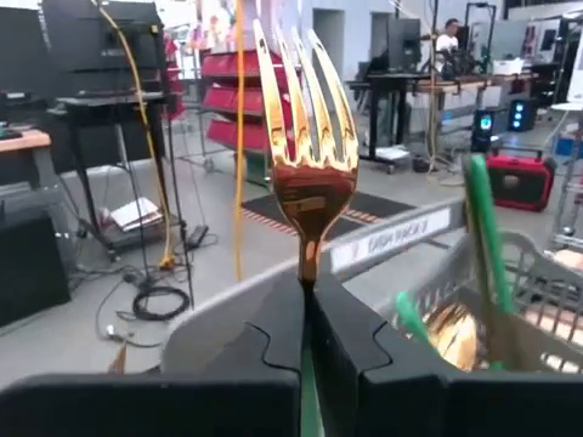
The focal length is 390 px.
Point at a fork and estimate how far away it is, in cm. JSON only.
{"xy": [313, 182], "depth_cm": 9.0}
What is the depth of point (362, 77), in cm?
377.8
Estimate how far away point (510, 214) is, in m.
2.770
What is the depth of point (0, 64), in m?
3.222
